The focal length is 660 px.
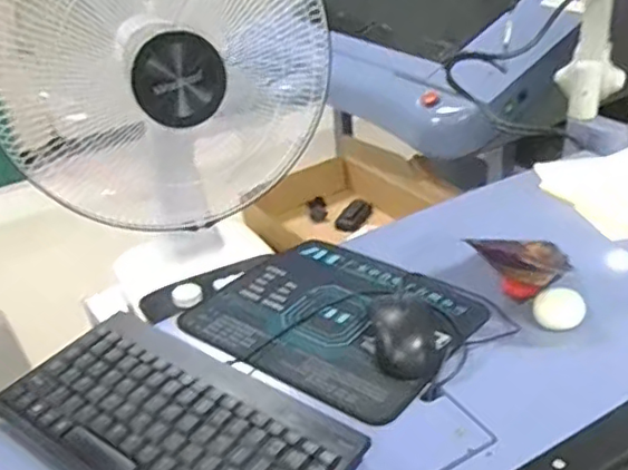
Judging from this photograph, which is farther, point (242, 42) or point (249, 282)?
point (242, 42)

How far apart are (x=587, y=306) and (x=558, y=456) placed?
212 millimetres

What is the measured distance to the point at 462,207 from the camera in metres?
0.813

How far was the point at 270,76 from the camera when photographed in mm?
1045

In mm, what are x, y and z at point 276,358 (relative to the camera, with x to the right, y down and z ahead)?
(-35, 115, 611)

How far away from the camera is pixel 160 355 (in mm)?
580

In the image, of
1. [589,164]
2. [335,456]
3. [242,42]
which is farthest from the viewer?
[242,42]

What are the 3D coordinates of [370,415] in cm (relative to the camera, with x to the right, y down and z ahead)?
(4.7, 15.1, 54.0)

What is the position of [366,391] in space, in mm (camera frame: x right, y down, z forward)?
(46, 136, 566)

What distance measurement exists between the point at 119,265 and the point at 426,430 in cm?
80.1

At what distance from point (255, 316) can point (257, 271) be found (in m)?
0.087

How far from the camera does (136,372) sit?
56.9 cm

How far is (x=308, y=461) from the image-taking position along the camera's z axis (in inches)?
18.54

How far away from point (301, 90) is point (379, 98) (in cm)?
61.5

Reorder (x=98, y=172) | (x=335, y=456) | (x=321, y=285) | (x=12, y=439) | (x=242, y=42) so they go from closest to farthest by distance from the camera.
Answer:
(x=335, y=456), (x=12, y=439), (x=321, y=285), (x=242, y=42), (x=98, y=172)

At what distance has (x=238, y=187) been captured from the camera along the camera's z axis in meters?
1.078

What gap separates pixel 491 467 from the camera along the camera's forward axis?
48.8cm

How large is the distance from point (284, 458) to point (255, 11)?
720mm

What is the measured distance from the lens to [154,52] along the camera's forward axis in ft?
2.946

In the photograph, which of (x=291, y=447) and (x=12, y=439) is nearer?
(x=291, y=447)

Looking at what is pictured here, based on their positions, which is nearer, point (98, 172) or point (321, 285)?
point (321, 285)

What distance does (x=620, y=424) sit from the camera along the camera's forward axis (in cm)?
51.4

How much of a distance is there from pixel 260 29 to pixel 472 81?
69.2cm
